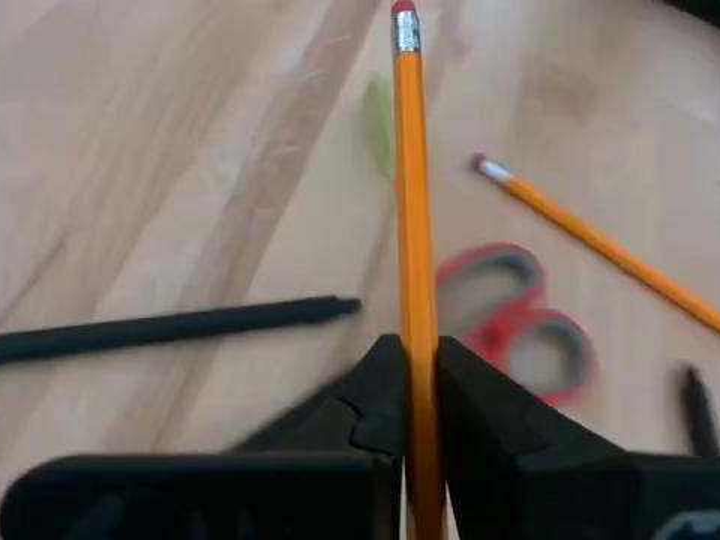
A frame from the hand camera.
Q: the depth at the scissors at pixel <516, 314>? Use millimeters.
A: Roughly 204 millimeters.
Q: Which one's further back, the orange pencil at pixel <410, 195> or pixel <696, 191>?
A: Probably pixel <696, 191>.
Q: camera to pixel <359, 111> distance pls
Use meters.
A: Close to 0.246 meters.
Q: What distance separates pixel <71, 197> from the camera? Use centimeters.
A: Roughly 19.2 centimeters.
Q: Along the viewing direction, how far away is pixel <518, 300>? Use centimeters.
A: The depth is 20.7 centimeters.
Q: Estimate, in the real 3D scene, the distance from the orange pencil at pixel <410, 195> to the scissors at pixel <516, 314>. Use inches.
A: 4.6 inches
